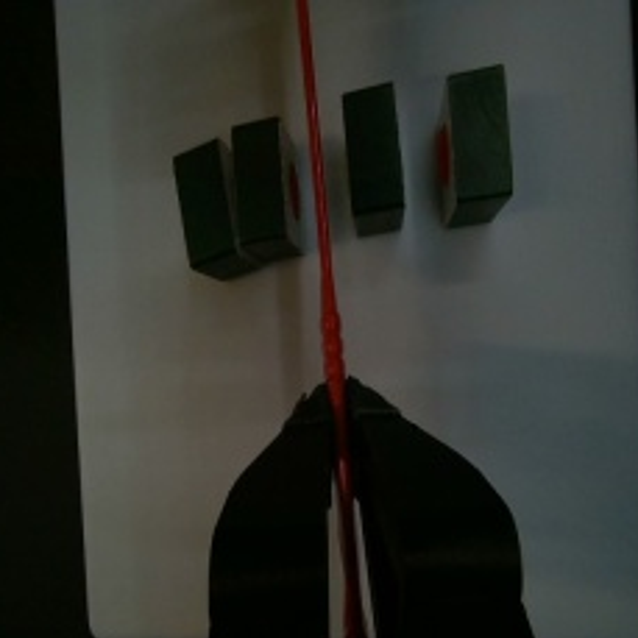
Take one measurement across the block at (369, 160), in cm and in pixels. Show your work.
Actual size ~ 1.9 cm
Endpoints: (350, 162), (400, 157)
Size in pixels = sqrt((400 - 350)**2 + (162 - 157)**2) = 50 px
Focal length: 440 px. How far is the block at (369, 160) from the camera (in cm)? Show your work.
Distance from the camera = focal length * actual size / size in pixels = 440 * 1.9 / 50 = 16.7 cm
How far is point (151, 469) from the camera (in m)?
0.211
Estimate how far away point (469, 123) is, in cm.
15.9
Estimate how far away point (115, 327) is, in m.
0.212
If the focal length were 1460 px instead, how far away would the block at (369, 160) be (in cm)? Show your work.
Distance from the camera = focal length * actual size / size in pixels = 1460 * 1.9 / 50 = 55.5 cm
